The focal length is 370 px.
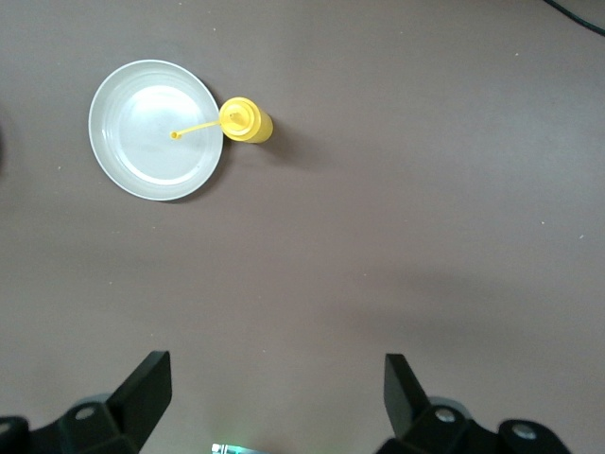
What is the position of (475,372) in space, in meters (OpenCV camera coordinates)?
(0.284, 0.240, 0.607)

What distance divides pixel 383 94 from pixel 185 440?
67.4 centimetres

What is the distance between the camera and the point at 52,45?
0.533 m

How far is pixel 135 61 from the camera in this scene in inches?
20.98

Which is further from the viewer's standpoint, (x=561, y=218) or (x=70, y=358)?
(x=70, y=358)

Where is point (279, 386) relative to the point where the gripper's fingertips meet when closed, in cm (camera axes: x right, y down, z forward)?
(-3.3, 21.1, 46.1)

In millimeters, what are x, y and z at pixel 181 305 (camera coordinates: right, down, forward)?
(-203, 126, 603)

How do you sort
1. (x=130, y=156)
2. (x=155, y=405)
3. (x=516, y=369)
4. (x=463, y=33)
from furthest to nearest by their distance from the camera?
(x=516, y=369), (x=130, y=156), (x=463, y=33), (x=155, y=405)

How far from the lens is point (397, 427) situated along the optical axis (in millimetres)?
128

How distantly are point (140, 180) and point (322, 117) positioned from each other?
0.291 metres

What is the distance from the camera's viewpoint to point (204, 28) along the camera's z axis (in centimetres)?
52.1

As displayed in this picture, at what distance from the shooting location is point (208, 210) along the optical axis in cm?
57.1

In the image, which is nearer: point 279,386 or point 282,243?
point 282,243

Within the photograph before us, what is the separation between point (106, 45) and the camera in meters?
0.530

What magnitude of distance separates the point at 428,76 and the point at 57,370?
0.777 meters

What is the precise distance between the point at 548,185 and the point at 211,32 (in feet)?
1.795

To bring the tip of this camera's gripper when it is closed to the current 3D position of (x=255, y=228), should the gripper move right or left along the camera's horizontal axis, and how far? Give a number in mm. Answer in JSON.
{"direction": "left", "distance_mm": 66}

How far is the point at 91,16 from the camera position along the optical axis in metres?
0.523

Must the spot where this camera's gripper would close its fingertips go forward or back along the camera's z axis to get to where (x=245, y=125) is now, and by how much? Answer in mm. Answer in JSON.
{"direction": "forward", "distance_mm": 237}

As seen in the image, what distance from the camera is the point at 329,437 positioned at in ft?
2.101

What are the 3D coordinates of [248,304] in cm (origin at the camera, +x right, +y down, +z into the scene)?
(-9.3, 12.3, 59.8)

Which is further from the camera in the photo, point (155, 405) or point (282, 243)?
point (282, 243)

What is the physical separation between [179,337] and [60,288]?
0.214 metres

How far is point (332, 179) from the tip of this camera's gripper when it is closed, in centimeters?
41.6

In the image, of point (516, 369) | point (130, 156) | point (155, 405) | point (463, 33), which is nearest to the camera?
point (155, 405)

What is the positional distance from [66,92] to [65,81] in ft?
0.048

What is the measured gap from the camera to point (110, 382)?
2.084 ft
